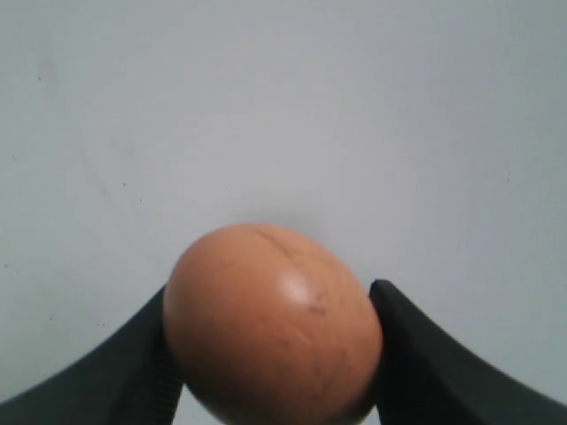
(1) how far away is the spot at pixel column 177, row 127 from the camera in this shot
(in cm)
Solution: About 35.4 centimetres
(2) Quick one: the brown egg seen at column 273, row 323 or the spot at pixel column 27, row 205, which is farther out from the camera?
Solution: The spot at pixel column 27, row 205
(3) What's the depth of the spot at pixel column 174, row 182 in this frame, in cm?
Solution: About 36.1 centimetres
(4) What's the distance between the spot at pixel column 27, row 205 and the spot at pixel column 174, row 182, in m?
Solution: About 0.129 metres
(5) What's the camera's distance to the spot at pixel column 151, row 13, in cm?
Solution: About 34.4 centimetres
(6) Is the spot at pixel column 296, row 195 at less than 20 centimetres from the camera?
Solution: No
